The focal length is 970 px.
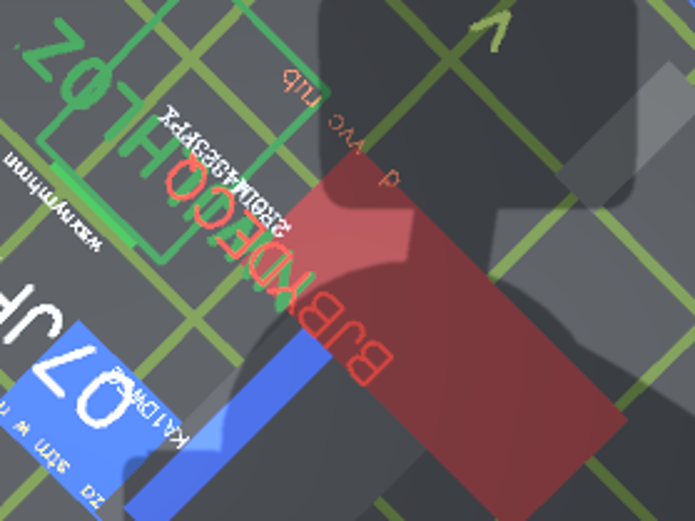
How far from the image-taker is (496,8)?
7.31 inches

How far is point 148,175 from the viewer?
19.6 cm

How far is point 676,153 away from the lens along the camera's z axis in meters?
0.180

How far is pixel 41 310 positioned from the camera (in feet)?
0.654

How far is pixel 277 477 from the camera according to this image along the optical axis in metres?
0.192

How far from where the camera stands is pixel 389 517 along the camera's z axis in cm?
18.9

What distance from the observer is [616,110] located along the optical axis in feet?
0.598
